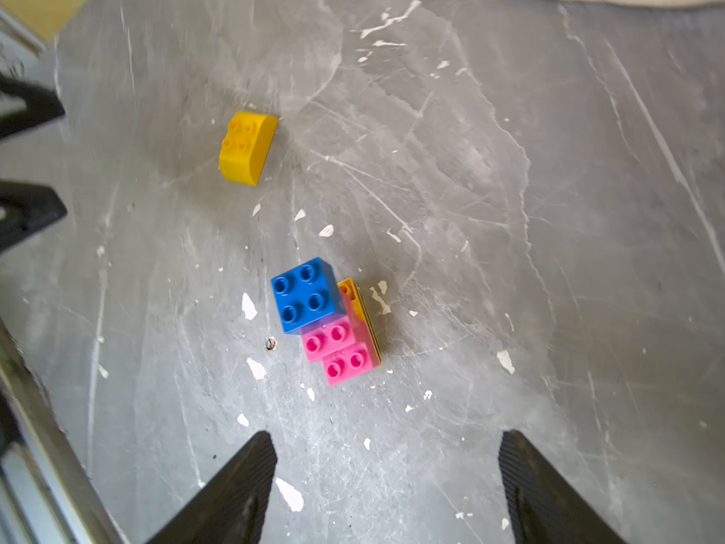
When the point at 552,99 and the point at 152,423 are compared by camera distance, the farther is the point at 152,423.
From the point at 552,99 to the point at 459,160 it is 8 centimeters.
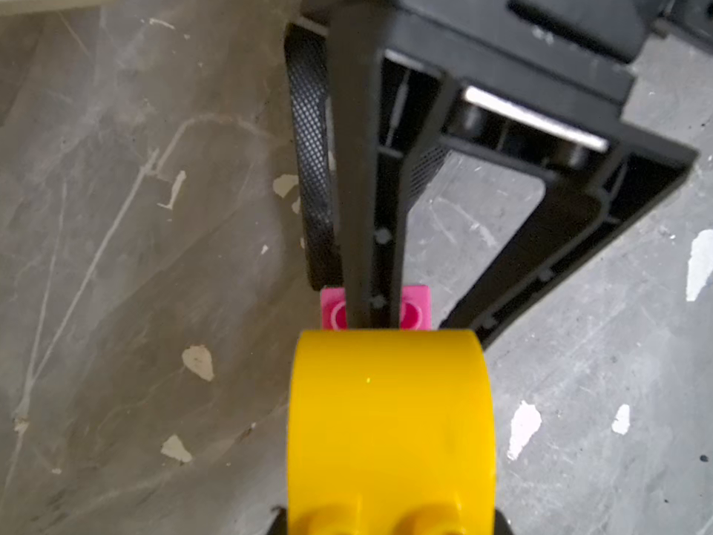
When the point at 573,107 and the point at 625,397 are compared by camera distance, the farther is the point at 625,397.
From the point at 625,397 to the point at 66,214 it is 21 centimeters.
